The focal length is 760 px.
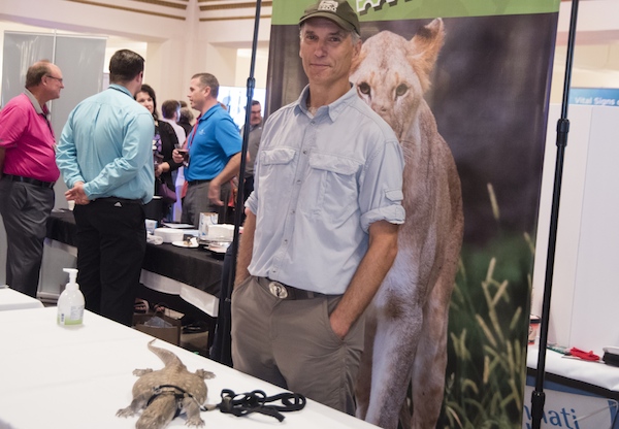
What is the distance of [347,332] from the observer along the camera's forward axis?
6.59 feet

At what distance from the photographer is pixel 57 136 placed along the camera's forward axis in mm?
5891

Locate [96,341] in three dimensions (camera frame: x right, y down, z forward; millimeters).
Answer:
(-578, 346, 2049)

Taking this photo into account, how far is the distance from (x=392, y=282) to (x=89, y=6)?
25.1 ft

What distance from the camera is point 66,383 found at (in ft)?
5.60

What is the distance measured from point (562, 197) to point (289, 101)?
3.50ft

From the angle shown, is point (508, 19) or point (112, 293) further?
point (112, 293)

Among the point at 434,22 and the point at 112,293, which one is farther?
the point at 112,293

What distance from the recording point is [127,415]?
5.02 feet

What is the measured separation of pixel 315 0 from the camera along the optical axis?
2658 millimetres

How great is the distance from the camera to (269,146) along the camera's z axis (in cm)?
220

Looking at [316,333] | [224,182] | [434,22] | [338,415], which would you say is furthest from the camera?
[224,182]

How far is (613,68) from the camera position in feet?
33.3

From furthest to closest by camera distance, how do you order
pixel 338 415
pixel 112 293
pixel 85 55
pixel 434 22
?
pixel 85 55 > pixel 112 293 > pixel 434 22 > pixel 338 415

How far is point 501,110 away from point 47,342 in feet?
4.70

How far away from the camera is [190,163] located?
197 inches

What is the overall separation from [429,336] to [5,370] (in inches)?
50.5

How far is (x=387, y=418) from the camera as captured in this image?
249cm

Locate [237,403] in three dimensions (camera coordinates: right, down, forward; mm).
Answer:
(-154, 407, 1623)

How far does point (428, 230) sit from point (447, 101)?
0.41m

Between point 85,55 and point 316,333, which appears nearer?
point 316,333

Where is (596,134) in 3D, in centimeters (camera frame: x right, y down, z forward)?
(102, -29, 269)

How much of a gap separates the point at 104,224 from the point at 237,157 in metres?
1.15
